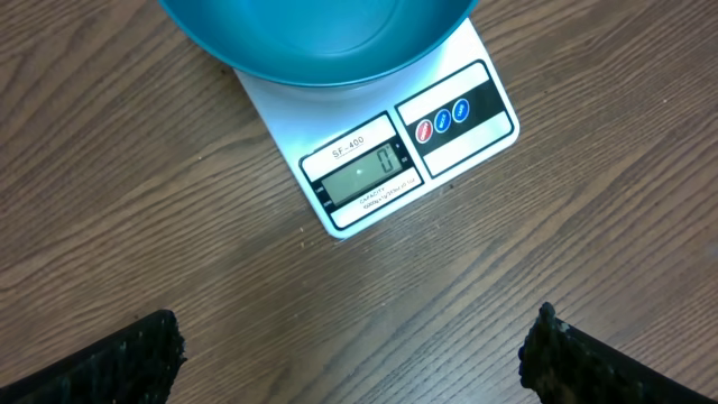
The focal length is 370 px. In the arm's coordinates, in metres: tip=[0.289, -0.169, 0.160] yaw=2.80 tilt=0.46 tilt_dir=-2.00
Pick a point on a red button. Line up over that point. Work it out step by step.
Red button: pixel (424, 129)
Going straight down, the gripper lands at: (348, 251)
Error right in the image ≈ 0.049 m
Error up in the image ≈ 0.084 m
Image right, in the arm's axes = (cos(yaw), sin(yaw)) = (cos(2.80), sin(2.80)) = (-0.942, 0.335)
Image up, in the arm's axes = (-sin(yaw), cos(yaw)) = (-0.335, -0.942)
Move = error right × image right + error up × image up = 0.049 × (-0.942, 0.335) + 0.084 × (-0.335, -0.942) = (-0.074, -0.063) m
Target = tip + move = (0.289, -0.169) + (-0.074, -0.063) = (0.215, -0.232) m
Length of the move = √((-0.074)² + (-0.063)²) = 0.097 m
Lined up before moving (within 0.02 m)? 0.097 ≥ 0.02, so no
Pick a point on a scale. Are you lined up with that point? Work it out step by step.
Scale: pixel (379, 138)
Going straight down, the gripper lands at: (348, 251)
Error right in the image ≈ 0.019 m
Error up in the image ≈ 0.078 m
Image right, in the arm's axes = (cos(yaw), sin(yaw)) = (cos(2.80), sin(2.80)) = (-0.942, 0.335)
Image up, in the arm's axes = (-sin(yaw), cos(yaw)) = (-0.335, -0.942)
Move = error right × image right + error up × image up = 0.019 × (-0.942, 0.335) + 0.078 × (-0.335, -0.942) = (-0.044, -0.067) m
Target = tip + move = (0.289, -0.169) + (-0.044, -0.067) = (0.245, -0.236) m
Length of the move = √((-0.044)² + (-0.067)²) = 0.080 m
Lined up (within 0.02 m)? 0.080 ≥ 0.02, so no
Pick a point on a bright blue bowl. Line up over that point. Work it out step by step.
Bright blue bowl: pixel (300, 43)
Going straight down, the gripper lands at: (348, 251)
Error right in the image ≈ -0.032 m
Error up in the image ≈ 0.132 m
Image right, in the arm's axes = (cos(yaw), sin(yaw)) = (cos(2.80), sin(2.80)) = (-0.942, 0.335)
Image up, in the arm's axes = (-sin(yaw), cos(yaw)) = (-0.335, -0.942)
Move = error right × image right + error up × image up = -0.032 × (-0.942, 0.335) + 0.132 × (-0.335, -0.942) = (-0.014, -0.135) m
Target = tip + move = (0.289, -0.169) + (-0.014, -0.135) = (0.275, -0.304) m
Length of the move = √((-0.014)² + (-0.135)²) = 0.136 m
Lined up before moving (within 0.02 m)? 0.136 ≥ 0.02, so no
